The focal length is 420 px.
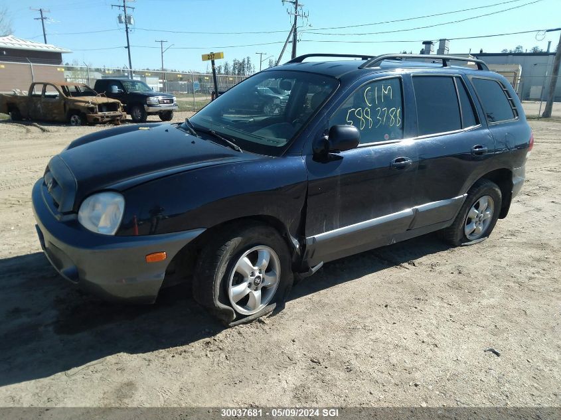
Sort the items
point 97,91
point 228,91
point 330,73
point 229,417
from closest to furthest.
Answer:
point 229,417
point 330,73
point 228,91
point 97,91

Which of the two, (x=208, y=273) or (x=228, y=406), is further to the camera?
(x=208, y=273)

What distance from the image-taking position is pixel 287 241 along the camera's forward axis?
3254 mm

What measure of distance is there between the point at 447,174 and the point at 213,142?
2.36m

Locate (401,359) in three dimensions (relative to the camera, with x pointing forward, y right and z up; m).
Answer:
(2.91, 0.84, -1.04)

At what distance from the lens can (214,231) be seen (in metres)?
2.92

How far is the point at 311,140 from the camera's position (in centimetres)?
324

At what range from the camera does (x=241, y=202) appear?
9.43 feet

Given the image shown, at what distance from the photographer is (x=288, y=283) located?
3398mm

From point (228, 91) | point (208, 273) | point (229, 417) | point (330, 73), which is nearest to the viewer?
point (229, 417)

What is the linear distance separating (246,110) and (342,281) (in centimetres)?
184

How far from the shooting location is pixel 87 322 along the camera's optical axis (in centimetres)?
309

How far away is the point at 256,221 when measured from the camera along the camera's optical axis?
3.07 m

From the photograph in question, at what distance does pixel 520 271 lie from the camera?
439 centimetres

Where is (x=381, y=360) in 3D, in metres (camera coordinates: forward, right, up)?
(2.88, 0.69, -1.04)

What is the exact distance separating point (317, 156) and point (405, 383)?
170 centimetres

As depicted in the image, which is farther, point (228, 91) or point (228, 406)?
point (228, 91)

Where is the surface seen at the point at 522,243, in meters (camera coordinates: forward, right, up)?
(5.16, 2.98, -0.41)

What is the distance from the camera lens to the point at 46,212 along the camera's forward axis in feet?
9.78

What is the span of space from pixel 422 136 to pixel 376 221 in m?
0.97

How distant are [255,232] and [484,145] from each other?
290 centimetres

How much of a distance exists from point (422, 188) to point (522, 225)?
2.69 meters

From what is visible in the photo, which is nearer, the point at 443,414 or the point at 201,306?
the point at 443,414
